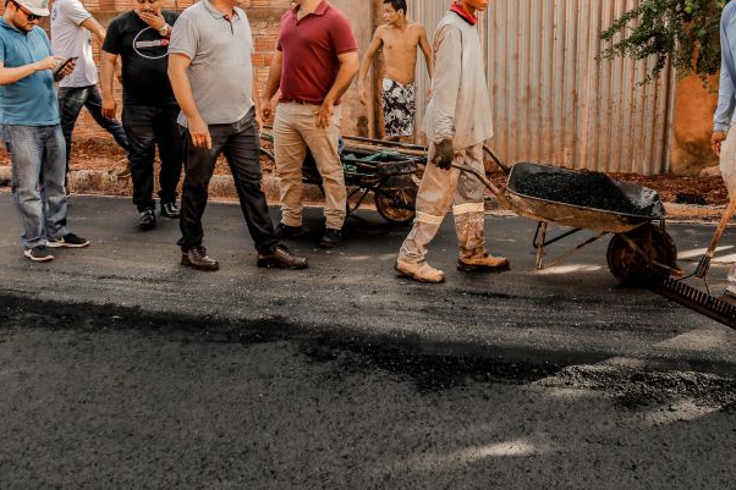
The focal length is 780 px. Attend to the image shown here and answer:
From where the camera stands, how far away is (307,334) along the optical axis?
444 cm

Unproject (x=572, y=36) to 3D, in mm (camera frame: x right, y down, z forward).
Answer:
(2372, -2422, 8856)

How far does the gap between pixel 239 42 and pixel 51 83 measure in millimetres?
1615

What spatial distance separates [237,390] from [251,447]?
558mm

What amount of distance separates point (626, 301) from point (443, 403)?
187 centimetres

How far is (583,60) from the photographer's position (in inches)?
349

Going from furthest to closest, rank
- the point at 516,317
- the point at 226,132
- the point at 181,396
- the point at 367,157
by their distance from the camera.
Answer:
1. the point at 367,157
2. the point at 226,132
3. the point at 516,317
4. the point at 181,396

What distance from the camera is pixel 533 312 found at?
4.71 meters

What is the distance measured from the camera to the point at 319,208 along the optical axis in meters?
7.85

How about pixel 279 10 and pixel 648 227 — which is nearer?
pixel 648 227

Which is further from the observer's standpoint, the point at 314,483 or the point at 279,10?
the point at 279,10

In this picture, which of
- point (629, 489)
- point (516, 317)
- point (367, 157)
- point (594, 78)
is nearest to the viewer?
point (629, 489)

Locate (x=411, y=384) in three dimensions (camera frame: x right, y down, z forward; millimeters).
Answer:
(211, 672, 3782)

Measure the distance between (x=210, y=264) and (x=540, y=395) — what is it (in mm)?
2925

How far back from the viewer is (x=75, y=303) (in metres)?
5.06

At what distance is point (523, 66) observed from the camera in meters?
9.06

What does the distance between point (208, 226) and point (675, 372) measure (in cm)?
451

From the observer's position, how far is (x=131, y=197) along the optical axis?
28.4 ft

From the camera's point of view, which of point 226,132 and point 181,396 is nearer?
point 181,396

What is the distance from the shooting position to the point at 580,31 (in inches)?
347

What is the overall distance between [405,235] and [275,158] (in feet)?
4.19

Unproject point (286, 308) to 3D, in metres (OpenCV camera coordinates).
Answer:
(-0.50, 0.39, 4.88)

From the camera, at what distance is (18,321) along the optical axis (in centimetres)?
478
